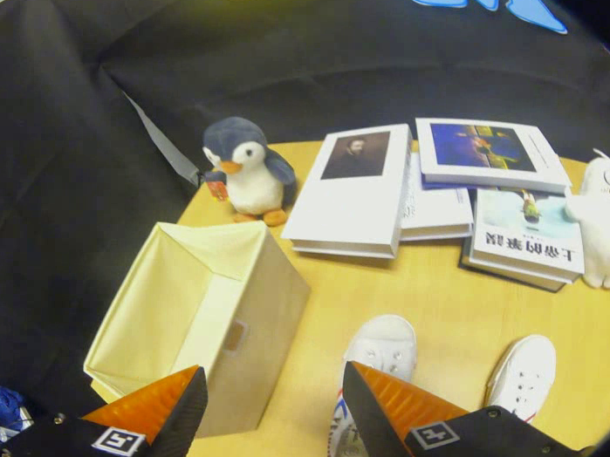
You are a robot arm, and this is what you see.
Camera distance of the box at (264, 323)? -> 0.295 m
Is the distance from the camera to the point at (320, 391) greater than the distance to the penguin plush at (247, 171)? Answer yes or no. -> No
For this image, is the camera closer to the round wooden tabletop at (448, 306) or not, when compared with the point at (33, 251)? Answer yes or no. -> Yes
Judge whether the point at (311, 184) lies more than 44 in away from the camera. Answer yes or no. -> No
